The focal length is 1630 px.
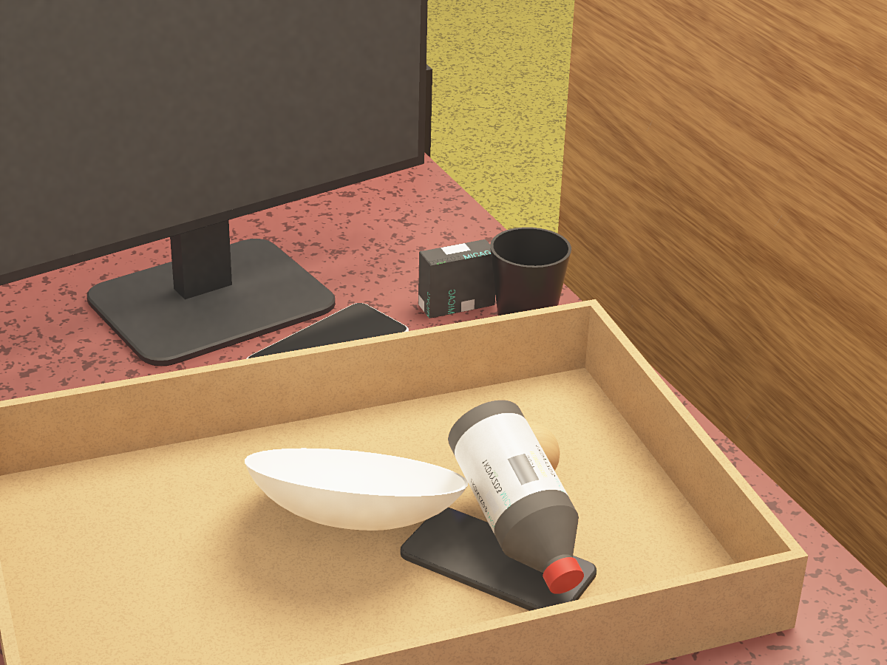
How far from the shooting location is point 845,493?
172.8 centimetres

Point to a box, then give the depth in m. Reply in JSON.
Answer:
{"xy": [456, 278], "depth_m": 1.673}

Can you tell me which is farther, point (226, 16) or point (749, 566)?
point (226, 16)

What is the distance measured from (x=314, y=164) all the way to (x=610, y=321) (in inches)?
14.30

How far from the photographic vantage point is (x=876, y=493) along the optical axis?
66.16 inches

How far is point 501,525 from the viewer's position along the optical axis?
1.314 m

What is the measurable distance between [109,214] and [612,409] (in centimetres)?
51.8

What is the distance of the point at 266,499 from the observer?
142.5 centimetres

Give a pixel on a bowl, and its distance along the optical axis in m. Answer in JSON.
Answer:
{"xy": [356, 479], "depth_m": 1.444}

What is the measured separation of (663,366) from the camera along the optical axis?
2.014 m

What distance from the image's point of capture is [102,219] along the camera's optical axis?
1572mm

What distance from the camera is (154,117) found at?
155.3 cm

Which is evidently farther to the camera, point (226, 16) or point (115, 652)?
point (226, 16)

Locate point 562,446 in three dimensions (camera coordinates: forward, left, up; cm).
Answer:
(150.1, -11.0, -10.5)

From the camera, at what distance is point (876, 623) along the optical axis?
4.313ft

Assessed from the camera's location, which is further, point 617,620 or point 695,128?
point 695,128

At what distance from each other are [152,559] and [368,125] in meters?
0.562

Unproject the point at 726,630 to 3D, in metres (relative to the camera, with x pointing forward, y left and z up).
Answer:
(1.281, -0.222, -0.234)

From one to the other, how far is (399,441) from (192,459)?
0.618 feet
